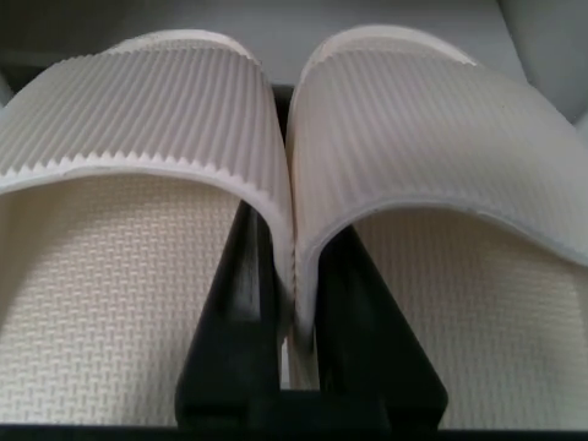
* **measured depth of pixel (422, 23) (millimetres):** 275
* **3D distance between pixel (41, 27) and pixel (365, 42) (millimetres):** 198
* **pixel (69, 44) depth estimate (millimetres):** 233
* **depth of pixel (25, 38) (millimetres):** 227
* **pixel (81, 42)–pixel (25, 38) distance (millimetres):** 32
